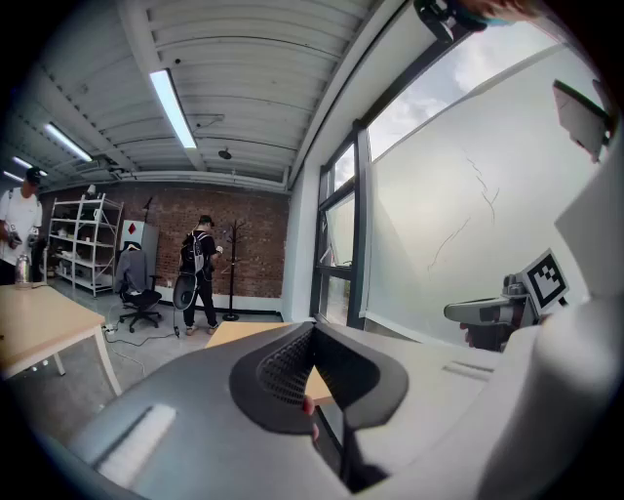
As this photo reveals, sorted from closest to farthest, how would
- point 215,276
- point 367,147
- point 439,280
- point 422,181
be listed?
point 439,280 → point 422,181 → point 367,147 → point 215,276

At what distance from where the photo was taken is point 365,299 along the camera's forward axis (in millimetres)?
1063

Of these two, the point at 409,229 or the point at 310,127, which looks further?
the point at 310,127

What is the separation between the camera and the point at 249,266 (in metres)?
2.78

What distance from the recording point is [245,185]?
267.7 cm

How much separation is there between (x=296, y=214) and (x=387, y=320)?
1.82 metres

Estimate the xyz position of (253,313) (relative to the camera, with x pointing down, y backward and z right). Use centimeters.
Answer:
(131.0, -273.7, -116.5)

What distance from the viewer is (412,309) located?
69.8 centimetres

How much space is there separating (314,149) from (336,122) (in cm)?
53.9

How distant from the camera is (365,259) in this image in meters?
1.08

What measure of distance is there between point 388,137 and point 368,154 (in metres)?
0.25

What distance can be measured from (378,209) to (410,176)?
1.114ft

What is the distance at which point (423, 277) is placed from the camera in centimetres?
66.7

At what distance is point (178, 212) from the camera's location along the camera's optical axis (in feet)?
7.68

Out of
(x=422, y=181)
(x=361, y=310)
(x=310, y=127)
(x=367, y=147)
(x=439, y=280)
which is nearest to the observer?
(x=439, y=280)

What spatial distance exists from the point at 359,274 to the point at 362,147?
1133mm

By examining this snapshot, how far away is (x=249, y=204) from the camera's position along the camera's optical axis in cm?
282.7

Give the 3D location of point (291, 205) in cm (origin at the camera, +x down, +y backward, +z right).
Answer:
(-89.3, -290.6, -41.5)

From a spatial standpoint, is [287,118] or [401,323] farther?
[287,118]

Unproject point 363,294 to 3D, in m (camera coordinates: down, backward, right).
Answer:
(0.344, -1.062, 0.394)

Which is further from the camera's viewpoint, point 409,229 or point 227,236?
point 227,236

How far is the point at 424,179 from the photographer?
67.7 cm

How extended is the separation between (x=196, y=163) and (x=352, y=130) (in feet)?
9.05
